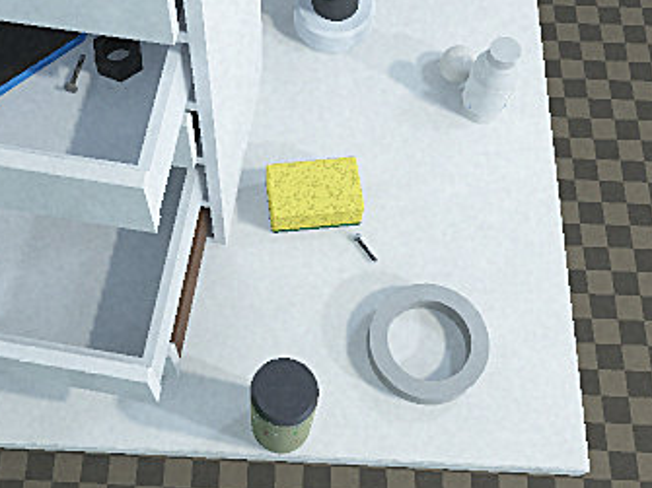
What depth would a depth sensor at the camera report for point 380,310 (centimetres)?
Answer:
~81.0 centimeters
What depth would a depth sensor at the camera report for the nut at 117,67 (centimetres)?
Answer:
~59.2 centimeters
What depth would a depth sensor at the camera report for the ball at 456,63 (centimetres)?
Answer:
~90.5 centimeters
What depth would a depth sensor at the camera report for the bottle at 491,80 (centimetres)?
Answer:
~85.2 centimeters
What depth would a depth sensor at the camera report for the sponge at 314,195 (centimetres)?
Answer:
~83.2 centimeters
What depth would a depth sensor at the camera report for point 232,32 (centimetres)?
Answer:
~65.0 centimeters
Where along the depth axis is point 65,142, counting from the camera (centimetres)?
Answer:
~58.6 centimeters
